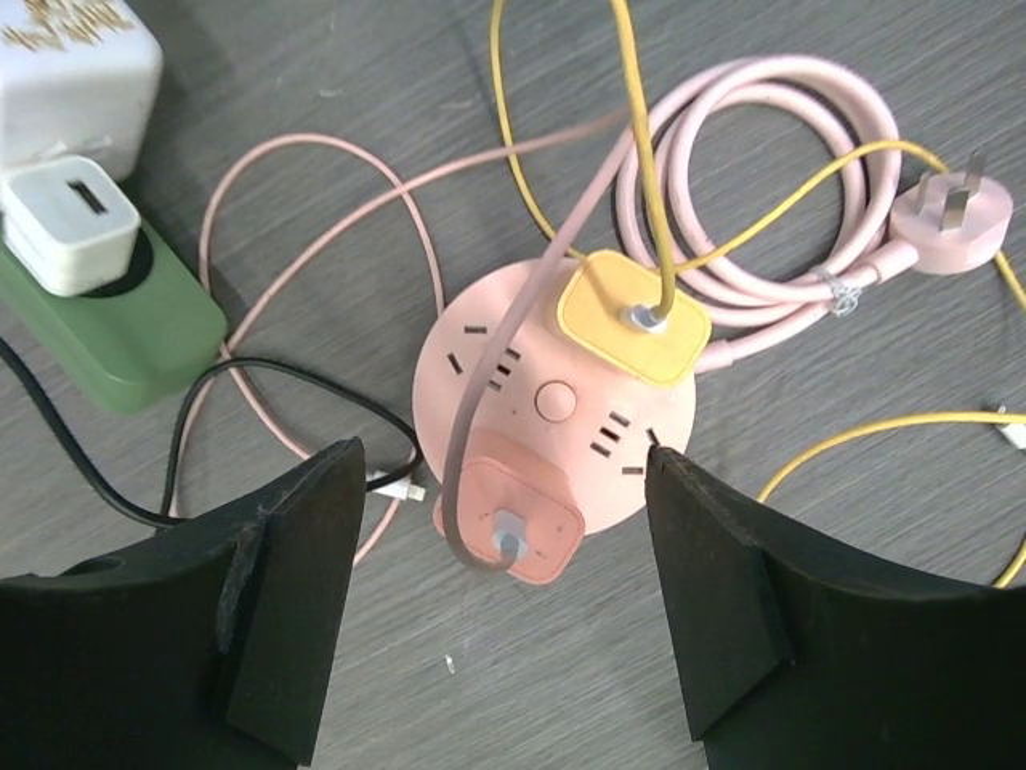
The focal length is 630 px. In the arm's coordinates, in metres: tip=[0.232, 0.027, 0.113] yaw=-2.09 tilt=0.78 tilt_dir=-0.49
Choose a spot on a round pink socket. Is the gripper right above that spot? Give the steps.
Round pink socket: at (553, 393)
Spot straight below the gripper: (513, 417)
Gap right in the picture ≈ 0.014 m
Gap up in the picture ≈ 0.008 m
Picture right, in the arm's axes = (cos(yaw), sin(yaw)) = (cos(-2.09), sin(-2.09)) = (-0.496, -0.868)
Picture up, in the arm's axes = (-sin(yaw), cos(yaw)) = (0.868, -0.496)
Move = gap right × picture right + gap up × picture up = 0.014 × (-0.496, -0.868) + 0.008 × (0.868, -0.496) = (0.000, -0.016) m
New position = tip + move = (0.232, 0.027) + (0.000, -0.016) = (0.232, 0.011) m
Length of the move = √(0.000² + (-0.016)²) = 0.016 m
Lined up (within 0.02 m)? 0.016 < 0.02, so yes
